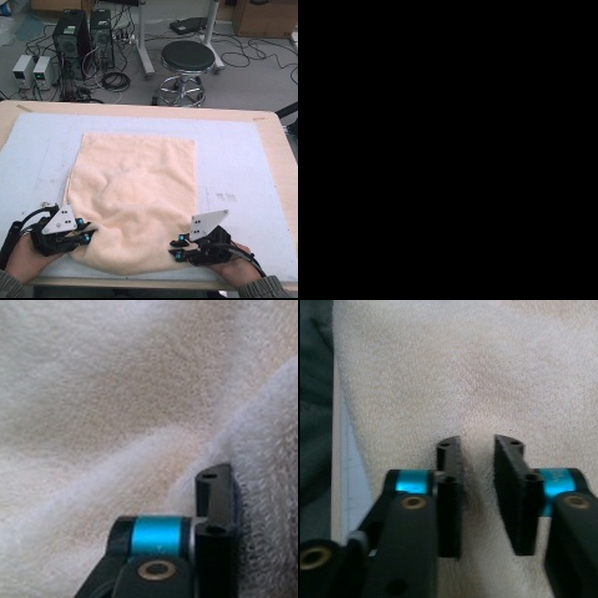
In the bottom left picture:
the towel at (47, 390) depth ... 160mm.
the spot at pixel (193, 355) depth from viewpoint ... 140mm.
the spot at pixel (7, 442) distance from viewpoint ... 162mm.
